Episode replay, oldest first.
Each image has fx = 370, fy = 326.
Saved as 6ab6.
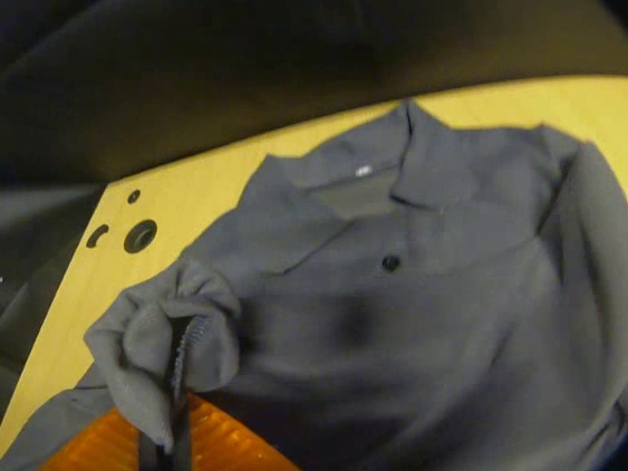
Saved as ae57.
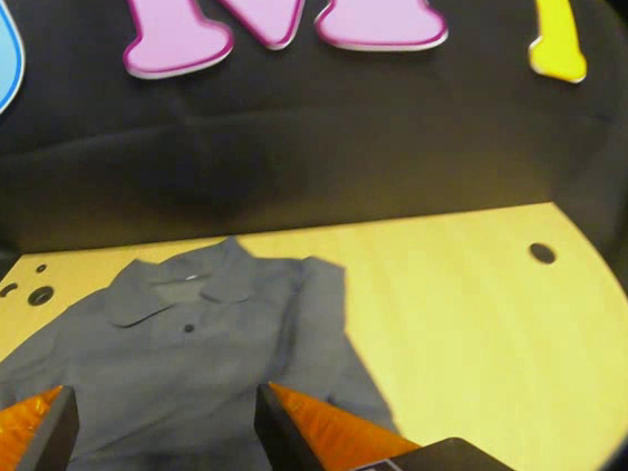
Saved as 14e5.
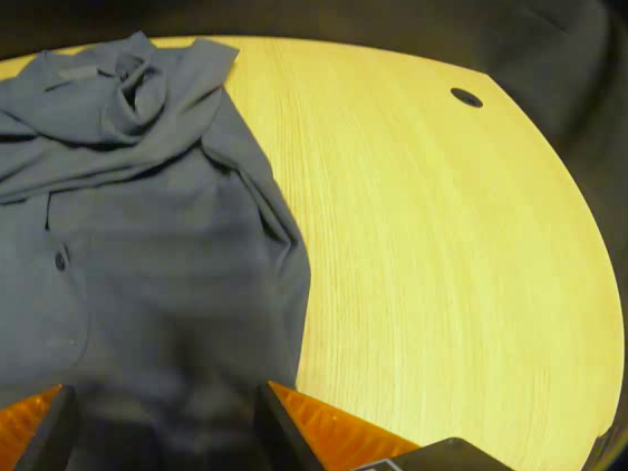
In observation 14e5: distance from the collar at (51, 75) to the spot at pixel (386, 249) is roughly 0.49 meters
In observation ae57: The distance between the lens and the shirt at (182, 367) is 0.34 meters.
